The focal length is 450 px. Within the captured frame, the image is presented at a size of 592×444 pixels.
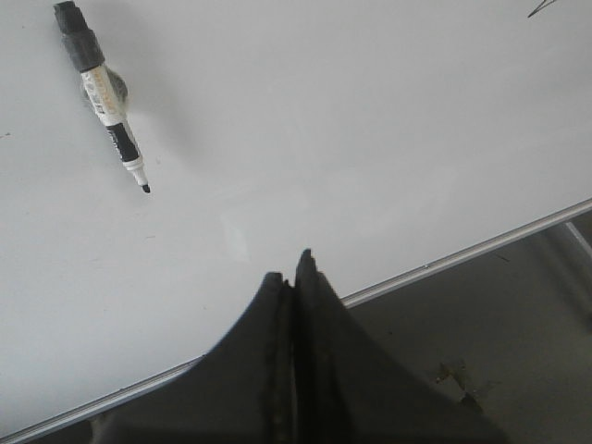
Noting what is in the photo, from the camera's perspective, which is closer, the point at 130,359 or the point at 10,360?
the point at 10,360

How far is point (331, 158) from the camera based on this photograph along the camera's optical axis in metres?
0.413

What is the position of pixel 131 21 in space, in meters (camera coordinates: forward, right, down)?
(0.314, -0.113, -0.123)

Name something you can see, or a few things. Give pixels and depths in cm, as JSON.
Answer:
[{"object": "rail", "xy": [435, 263], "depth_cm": 52.6}]

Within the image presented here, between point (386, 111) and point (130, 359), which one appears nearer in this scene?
point (386, 111)

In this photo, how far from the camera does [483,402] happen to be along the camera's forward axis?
1.087 metres

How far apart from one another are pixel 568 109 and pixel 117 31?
44.0 cm

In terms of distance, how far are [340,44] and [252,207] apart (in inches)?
6.22

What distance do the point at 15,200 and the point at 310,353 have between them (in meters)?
0.333

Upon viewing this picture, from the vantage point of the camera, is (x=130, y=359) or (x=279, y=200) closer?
(x=279, y=200)

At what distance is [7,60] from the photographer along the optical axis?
0.991 feet

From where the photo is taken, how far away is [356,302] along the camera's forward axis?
51.2cm

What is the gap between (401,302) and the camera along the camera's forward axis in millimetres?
1205

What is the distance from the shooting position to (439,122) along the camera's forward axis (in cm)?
43.3

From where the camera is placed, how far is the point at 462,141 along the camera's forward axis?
0.453 m

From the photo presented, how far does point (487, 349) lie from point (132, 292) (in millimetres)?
1011

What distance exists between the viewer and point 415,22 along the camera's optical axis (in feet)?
1.240

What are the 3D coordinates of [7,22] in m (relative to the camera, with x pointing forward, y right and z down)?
(0.293, -0.186, -0.115)
